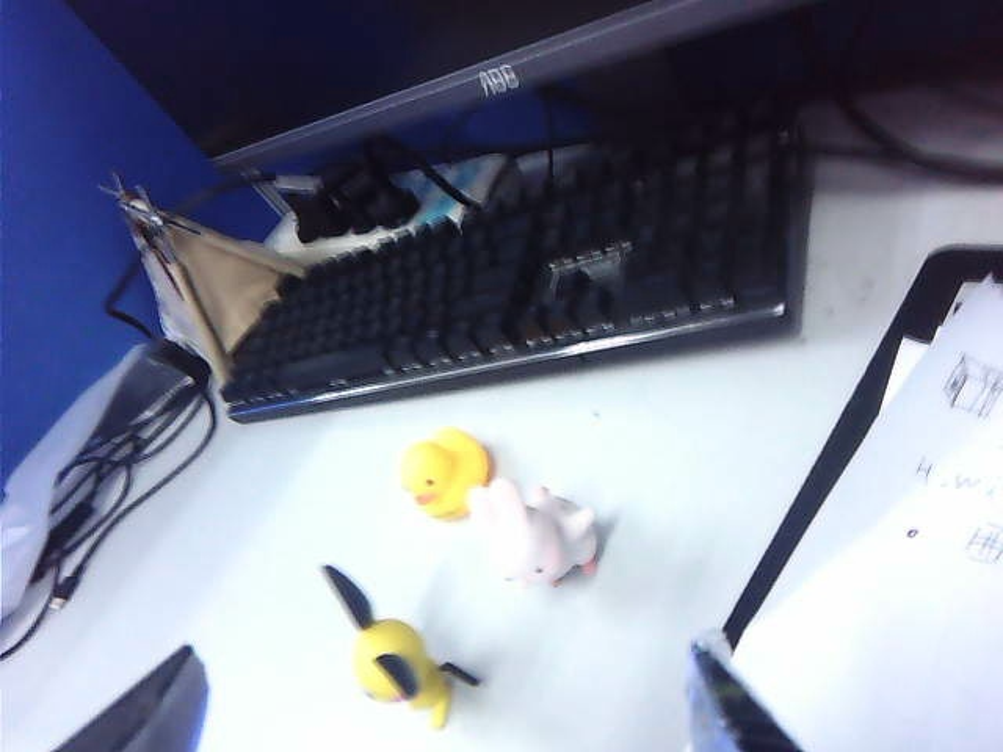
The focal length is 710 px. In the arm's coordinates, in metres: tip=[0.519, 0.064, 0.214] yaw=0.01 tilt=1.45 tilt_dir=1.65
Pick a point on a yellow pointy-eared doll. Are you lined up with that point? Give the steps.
Yellow pointy-eared doll: at (394, 655)
Spot straight below the gripper: below the picture
Error right in the picture ≈ -0.109 m
Error up in the picture ≈ 0.085 m
Picture right, in the arm's axes = (cos(yaw), sin(yaw)) = (cos(0.01), sin(0.01)) = (1.000, 0.010)
Picture up, in the arm's axes = (-sin(yaw), cos(yaw)) = (-0.010, 1.000)
Move = error right * picture right + error up * picture up = -0.109 * (1.000, 0.010) + 0.085 * (-0.010, 1.000) = (-0.110, 0.084) m
Goal = tip + move = (0.519, 0.064) + (-0.110, 0.084) = (0.409, 0.148) m
Length of the move = sqrt((-0.110)^2 + 0.084^2) = 0.138 m
Lined up (within 0.02 m)? 0.138 >= 0.02, so no
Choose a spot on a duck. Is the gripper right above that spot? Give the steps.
Duck: at (442, 472)
Spot straight below the gripper: below the picture
Error right in the picture ≈ -0.109 m
Error up in the picture ≈ 0.188 m
Picture right, in the arm's axes = (cos(yaw), sin(yaw)) = (cos(0.01), sin(0.01)) = (1.000, 0.010)
Picture up, in the arm's axes = (-sin(yaw), cos(yaw)) = (-0.010, 1.000)
Move = error right * picture right + error up * picture up = -0.109 * (1.000, 0.010) + 0.188 * (-0.010, 1.000) = (-0.111, 0.187) m
Goal = tip + move = (0.519, 0.064) + (-0.111, 0.187) = (0.408, 0.251) m
Length of the move = sqrt((-0.111)^2 + 0.187^2) = 0.217 m
Lined up (within 0.02 m)? 0.217 >= 0.02, so no
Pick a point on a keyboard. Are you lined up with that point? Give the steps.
Keyboard: at (517, 289)
Spot straight below the gripper: below the picture
Error right in the picture ≈ -0.059 m
Error up in the picture ≈ 0.293 m
Picture right, in the arm's axes = (cos(yaw), sin(yaw)) = (cos(0.01), sin(0.01)) = (1.000, 0.010)
Picture up, in the arm's axes = (-sin(yaw), cos(yaw)) = (-0.010, 1.000)
Move = error right * picture right + error up * picture up = -0.059 * (1.000, 0.010) + 0.293 * (-0.010, 1.000) = (-0.062, 0.292) m
Goal = tip + move = (0.519, 0.064) + (-0.062, 0.292) = (0.457, 0.356) m
Length of the move = sqrt((-0.062)^2 + 0.292^2) = 0.299 m
Lined up (within 0.02 m)? 0.299 >= 0.02, so no
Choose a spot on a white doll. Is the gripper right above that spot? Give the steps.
White doll: at (533, 535)
Spot straight below the gripper: below the picture
Error right in the picture ≈ -0.049 m
Error up in the picture ≈ 0.115 m
Picture right, in the arm's axes = (cos(yaw), sin(yaw)) = (cos(0.01), sin(0.01)) = (1.000, 0.010)
Picture up, in the arm's axes = (-sin(yaw), cos(yaw)) = (-0.010, 1.000)
Move = error right * picture right + error up * picture up = -0.049 * (1.000, 0.010) + 0.115 * (-0.010, 1.000) = (-0.050, 0.115) m
Goal = tip + move = (0.519, 0.064) + (-0.050, 0.115) = (0.469, 0.179) m
Length of the move = sqrt((-0.050)^2 + 0.115^2) = 0.125 m
Lined up (within 0.02 m)? 0.125 >= 0.02, so no
